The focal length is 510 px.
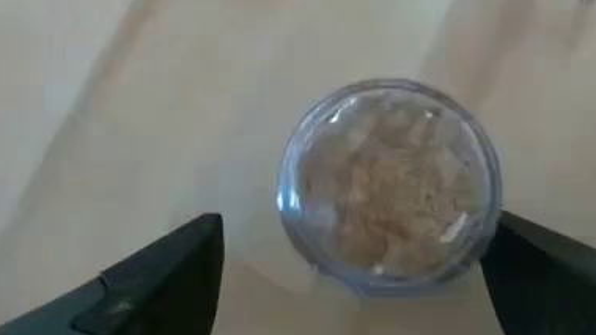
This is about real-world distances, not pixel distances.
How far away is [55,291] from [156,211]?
0.040 m

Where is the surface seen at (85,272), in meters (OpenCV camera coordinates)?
(-0.064, 0.032, 0.155)

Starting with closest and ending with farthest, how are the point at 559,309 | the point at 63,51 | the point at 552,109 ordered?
the point at 559,309 → the point at 552,109 → the point at 63,51

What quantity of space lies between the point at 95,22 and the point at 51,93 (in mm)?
26

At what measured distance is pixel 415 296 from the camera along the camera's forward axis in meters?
0.139

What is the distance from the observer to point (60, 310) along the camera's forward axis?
0.065 m

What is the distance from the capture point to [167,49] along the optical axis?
0.505 feet

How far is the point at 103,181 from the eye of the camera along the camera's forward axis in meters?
0.155

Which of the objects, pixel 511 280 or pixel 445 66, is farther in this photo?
pixel 445 66

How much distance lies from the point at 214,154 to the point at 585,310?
0.343 ft

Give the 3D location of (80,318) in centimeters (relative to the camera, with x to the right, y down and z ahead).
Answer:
(-2.7, 1.8, 6.3)

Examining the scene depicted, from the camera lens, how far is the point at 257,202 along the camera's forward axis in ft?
0.484

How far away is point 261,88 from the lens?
14.9 cm

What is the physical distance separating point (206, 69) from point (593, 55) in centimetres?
10.8

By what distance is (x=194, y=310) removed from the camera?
88mm

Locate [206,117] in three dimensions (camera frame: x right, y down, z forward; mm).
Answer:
(-27, -15, 151)

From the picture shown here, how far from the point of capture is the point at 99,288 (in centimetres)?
7.1

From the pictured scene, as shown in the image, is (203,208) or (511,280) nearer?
(511,280)

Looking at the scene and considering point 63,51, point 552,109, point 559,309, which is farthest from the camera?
point 63,51

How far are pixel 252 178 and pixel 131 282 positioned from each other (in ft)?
0.253

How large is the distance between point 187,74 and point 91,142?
1.44 inches

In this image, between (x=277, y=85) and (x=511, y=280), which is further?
(x=277, y=85)

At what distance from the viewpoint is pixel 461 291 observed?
5.42 inches
